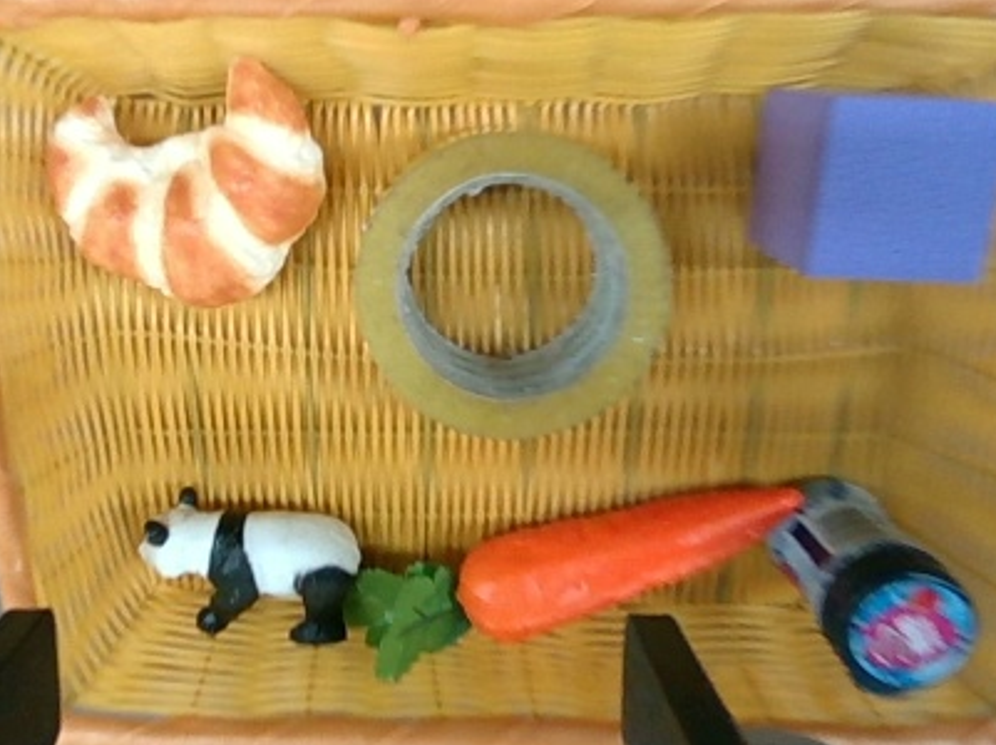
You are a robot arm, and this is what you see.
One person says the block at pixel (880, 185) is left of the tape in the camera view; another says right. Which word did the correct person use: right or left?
right
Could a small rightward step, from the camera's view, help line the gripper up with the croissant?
no
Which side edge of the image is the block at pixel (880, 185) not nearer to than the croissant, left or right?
left
